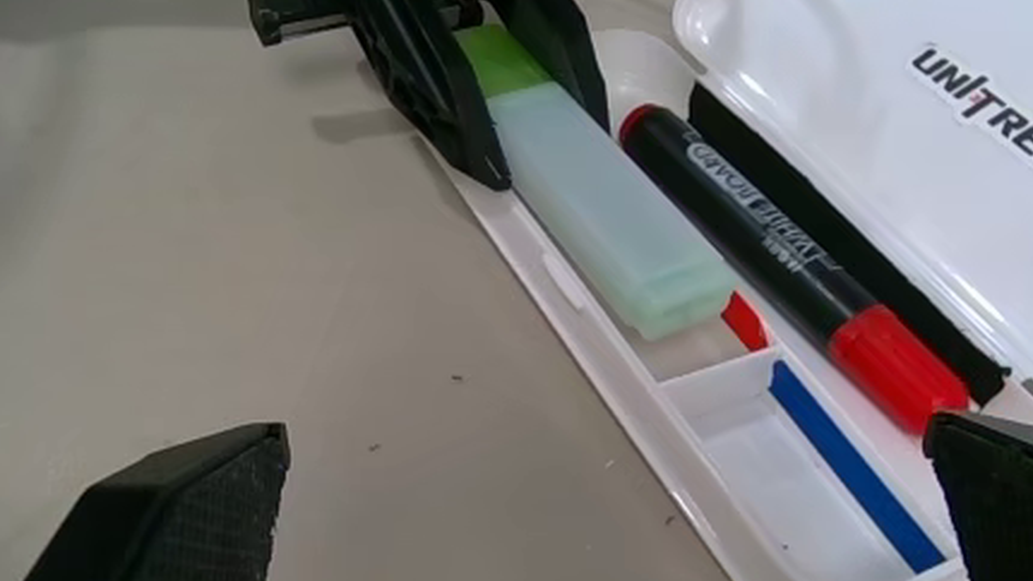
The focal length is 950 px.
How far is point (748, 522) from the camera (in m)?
0.198
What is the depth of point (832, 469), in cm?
22.3
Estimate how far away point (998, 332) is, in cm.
24.1
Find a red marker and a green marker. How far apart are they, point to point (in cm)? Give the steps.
Red marker: pixel (832, 310), depth ≈ 24.1 cm
Green marker: pixel (652, 267), depth ≈ 23.3 cm
Difference across the image ≈ 4.8 cm
Depth difference = 24.1 − 23.3 = 0.8 cm
Straight-line distance = √(difference across the image² + depth difference²) = √(4.8² + 0.8²) = 4.9 cm
